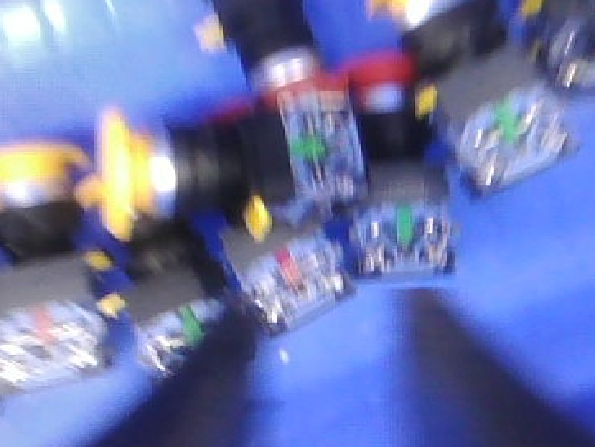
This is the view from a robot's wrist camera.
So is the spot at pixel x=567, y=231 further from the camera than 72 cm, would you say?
No.
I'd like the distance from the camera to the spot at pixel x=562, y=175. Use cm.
It's 29.4 cm away.
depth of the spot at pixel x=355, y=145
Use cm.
About 24.2 cm from the camera.
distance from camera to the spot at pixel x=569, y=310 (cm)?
That's 28.5 cm.
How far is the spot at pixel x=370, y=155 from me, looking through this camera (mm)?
Estimated at 256 mm.
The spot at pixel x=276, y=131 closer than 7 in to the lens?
No.
